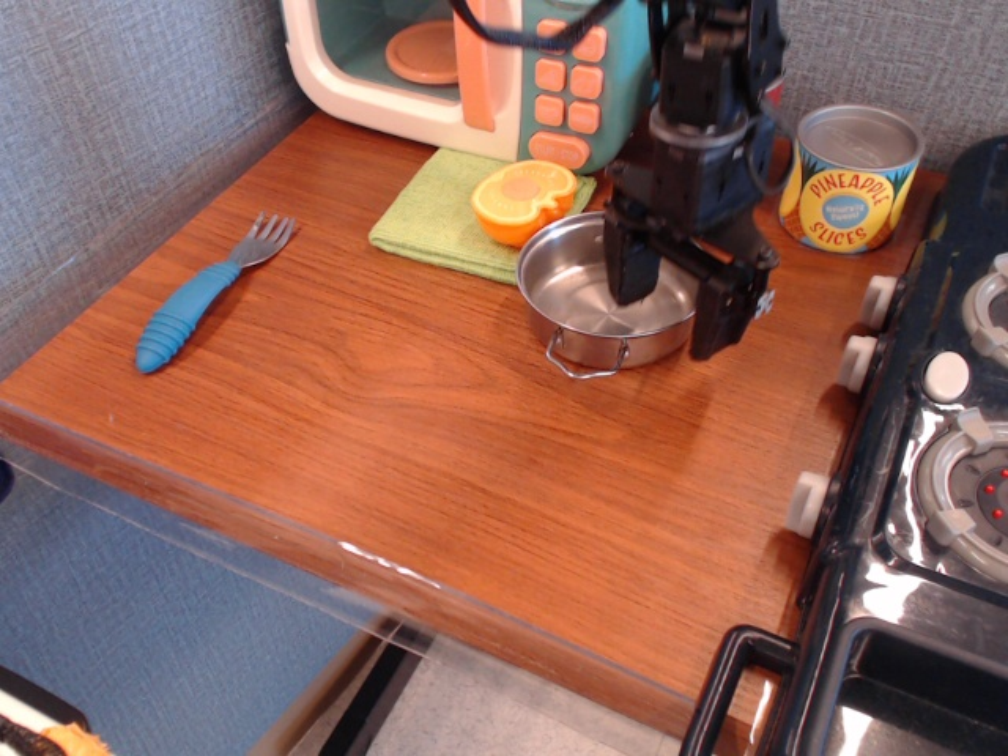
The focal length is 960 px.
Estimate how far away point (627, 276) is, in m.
0.475
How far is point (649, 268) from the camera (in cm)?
48.2
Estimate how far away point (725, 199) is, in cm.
41.7
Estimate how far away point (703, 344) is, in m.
0.439
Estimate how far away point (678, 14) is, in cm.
39.1
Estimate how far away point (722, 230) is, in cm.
41.4
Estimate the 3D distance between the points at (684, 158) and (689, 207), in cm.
2.2
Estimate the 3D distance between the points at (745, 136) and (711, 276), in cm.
6.1
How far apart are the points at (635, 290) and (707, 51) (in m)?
0.144
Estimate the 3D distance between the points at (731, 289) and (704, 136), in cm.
6.6
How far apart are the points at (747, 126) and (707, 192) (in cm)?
3.1
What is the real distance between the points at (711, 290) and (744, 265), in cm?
1.8
